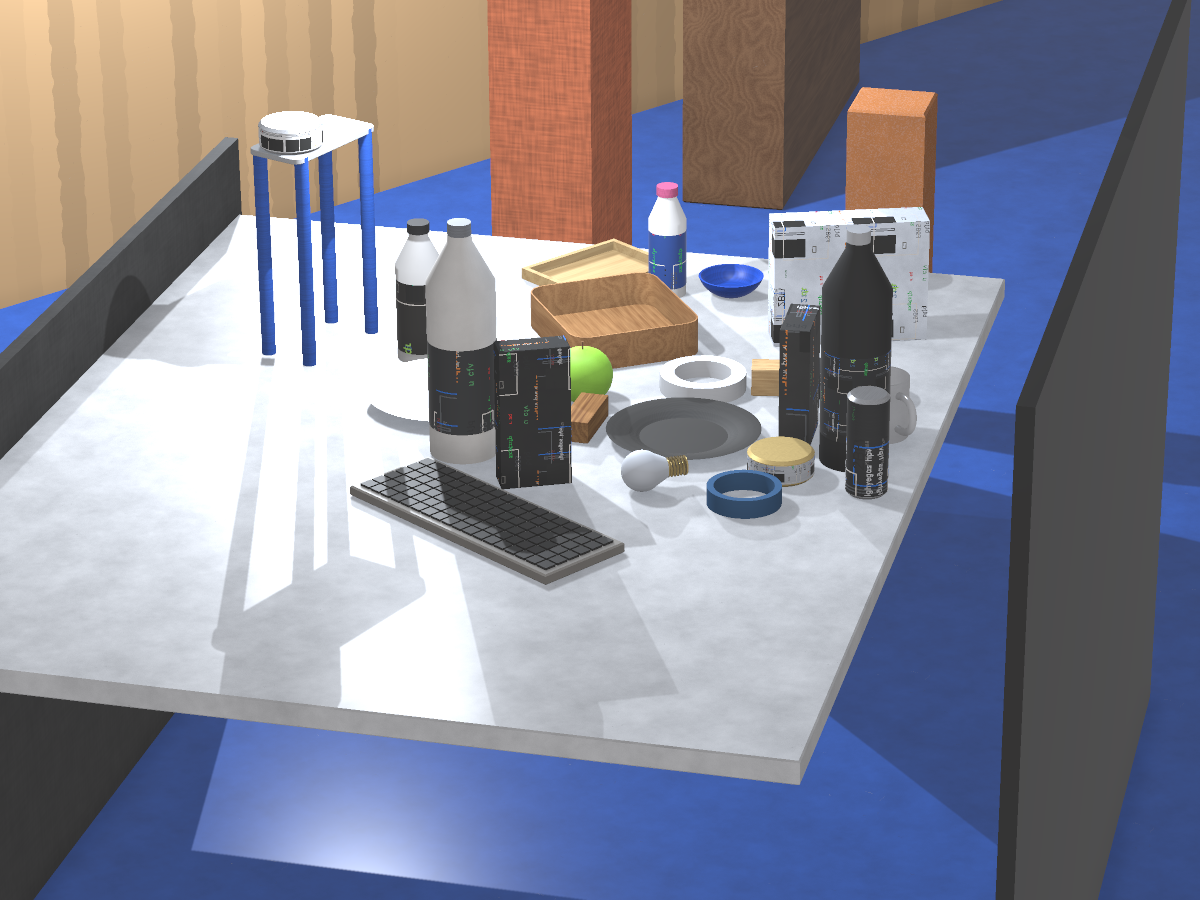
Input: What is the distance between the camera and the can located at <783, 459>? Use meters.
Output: It's roughly 4.68 m from the lens.
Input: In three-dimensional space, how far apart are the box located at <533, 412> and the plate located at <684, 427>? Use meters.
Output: ~0.28 m
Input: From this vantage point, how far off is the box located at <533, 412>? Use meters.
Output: Approximately 4.65 m.
